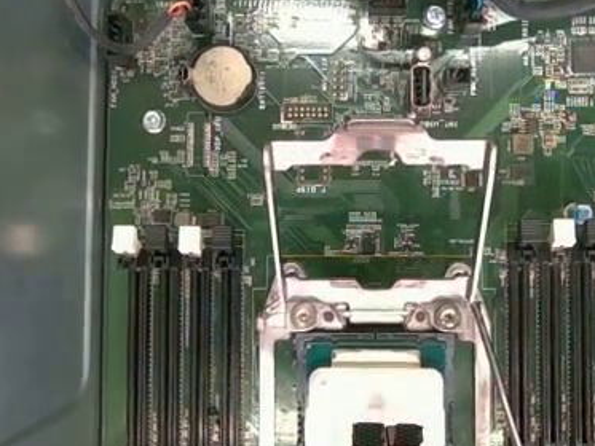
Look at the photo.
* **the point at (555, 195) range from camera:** 204 mm
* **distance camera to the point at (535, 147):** 205 mm
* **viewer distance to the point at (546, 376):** 200 mm
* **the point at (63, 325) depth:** 195 mm
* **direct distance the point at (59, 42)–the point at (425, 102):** 111 mm
